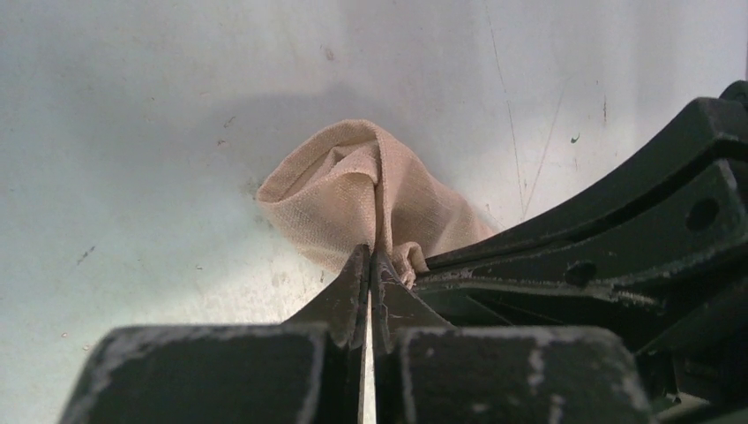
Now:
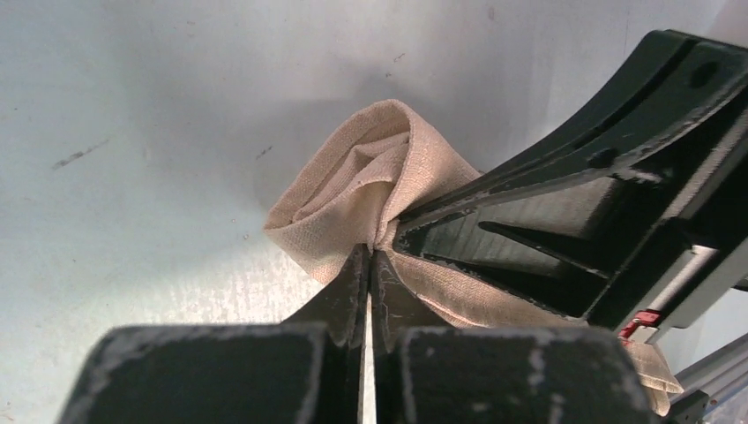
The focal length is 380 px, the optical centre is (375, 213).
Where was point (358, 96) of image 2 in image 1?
[190, 171]
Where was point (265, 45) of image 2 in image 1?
[57, 144]
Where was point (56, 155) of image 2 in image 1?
out of view
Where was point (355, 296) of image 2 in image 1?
on the gripper
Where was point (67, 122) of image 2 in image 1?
out of view
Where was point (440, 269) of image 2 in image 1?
hidden
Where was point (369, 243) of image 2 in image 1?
moved
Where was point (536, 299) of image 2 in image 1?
moved
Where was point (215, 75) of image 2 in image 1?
out of view
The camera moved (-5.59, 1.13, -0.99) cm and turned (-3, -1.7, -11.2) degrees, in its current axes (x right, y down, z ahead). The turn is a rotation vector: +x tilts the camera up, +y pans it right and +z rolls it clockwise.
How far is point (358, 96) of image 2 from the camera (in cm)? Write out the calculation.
In image 1: (190, 171)
Lens distortion: small
Without the rotation = (190, 171) rotated by (3, 1.7, 11.2) degrees = (215, 118)
Disparity in x = 215 - 358 = -143 px
Pixels from centre = 215 - 375 = -160 px
Depth = (focal length * move right - pixels from centre * move ahead) / disparity = (380 * (-5.59) - (-160) * (-0.99)) / (-143) = (-2124.2 - 158.4) / (-143) = -2282.6 / (-143) = 16.0 cm
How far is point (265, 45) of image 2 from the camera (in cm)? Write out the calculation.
In image 1: (57, 144)
Lens distortion: small
Without the rotation = (57, 144) rotated by (3, 1.7, 11.2) degrees = (92, 66)
Disparity in x = 92 - 265 = -173 px
Pixels from centre = 92 - 375 = -283 px
Depth = (focal length * move right - pixels from centre * move ahead) / disparity = (380 * (-5.59) - (-283) * (-0.99)) / (-173) = (-2124.2 - 280.17) / (-173) = -2404.37 / (-173) = 13.9 cm
